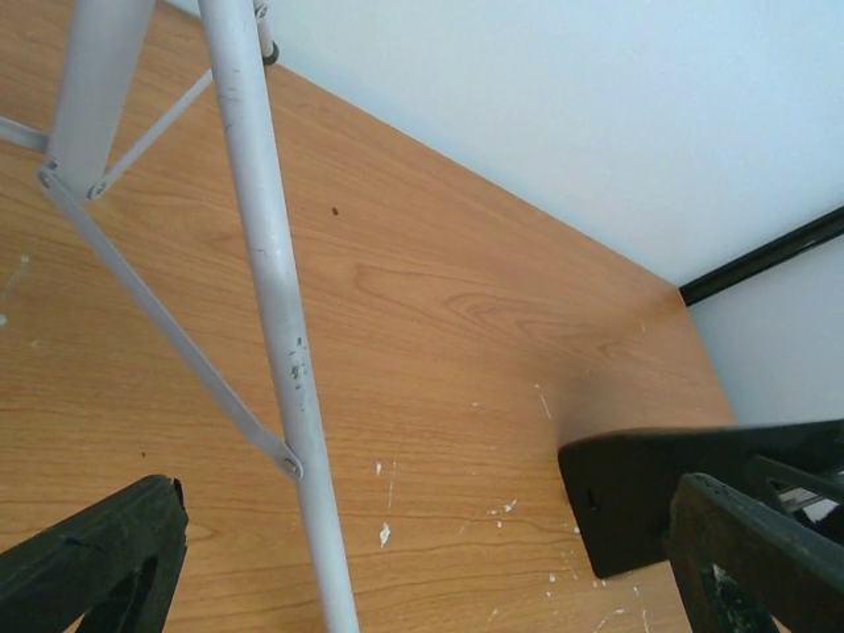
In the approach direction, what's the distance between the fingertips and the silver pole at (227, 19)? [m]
0.072 metres
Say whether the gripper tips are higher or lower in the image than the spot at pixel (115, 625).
higher
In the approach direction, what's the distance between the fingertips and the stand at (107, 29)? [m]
0.102 metres
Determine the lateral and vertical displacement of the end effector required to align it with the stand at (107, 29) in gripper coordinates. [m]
left 0.096 metres and up 0.086 metres
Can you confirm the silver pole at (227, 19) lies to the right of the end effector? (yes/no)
no
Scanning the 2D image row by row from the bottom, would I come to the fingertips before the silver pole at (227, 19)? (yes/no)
yes
